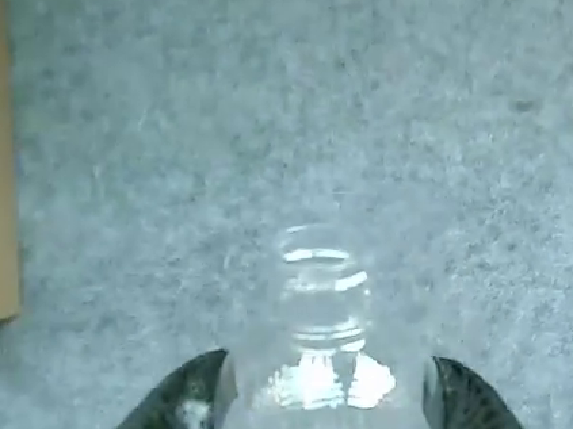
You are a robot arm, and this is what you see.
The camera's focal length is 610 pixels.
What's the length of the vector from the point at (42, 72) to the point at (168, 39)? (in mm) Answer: roughly 54 millimetres
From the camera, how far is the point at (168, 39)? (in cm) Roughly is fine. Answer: roughly 28 centimetres
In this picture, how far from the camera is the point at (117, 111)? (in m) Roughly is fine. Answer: roughly 0.28 metres
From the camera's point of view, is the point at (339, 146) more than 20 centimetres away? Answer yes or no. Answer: yes
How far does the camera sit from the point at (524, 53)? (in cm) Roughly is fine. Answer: roughly 28 centimetres
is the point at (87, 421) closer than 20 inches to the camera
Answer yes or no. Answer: yes
